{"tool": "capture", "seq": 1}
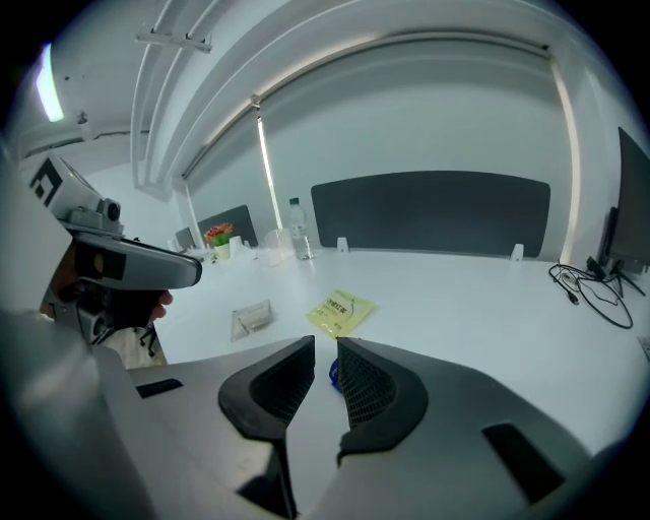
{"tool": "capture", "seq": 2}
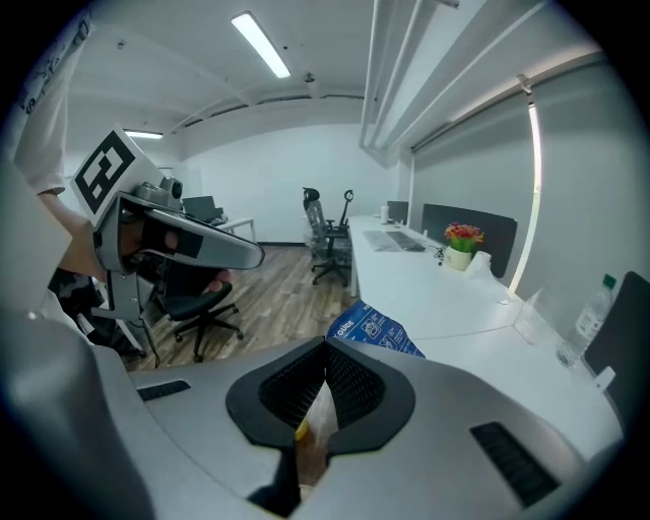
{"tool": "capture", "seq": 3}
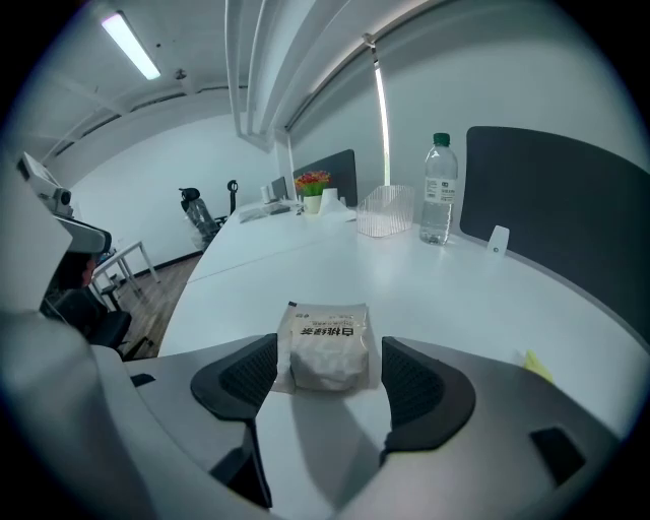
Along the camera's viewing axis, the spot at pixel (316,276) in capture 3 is 22.7 centimeters out.
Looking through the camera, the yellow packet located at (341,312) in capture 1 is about 26.5 centimeters away.
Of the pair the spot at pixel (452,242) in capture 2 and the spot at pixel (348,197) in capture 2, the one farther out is the spot at pixel (348,197) in capture 2.
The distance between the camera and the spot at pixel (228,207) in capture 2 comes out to 314.5 centimeters.
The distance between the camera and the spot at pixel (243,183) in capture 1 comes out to 106.8 centimeters.
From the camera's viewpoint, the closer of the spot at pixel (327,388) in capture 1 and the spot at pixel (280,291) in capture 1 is the spot at pixel (327,388) in capture 1.
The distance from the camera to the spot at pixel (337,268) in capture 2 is 203.0 centimeters.
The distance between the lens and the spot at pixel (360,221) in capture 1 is 48.8 centimeters.
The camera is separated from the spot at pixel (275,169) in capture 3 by 206.1 centimeters.
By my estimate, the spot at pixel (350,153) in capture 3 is 51.1 centimeters from the camera.
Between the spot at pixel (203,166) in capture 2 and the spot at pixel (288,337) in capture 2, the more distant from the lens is the spot at pixel (203,166) in capture 2.
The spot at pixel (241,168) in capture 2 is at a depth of 276.4 centimeters.
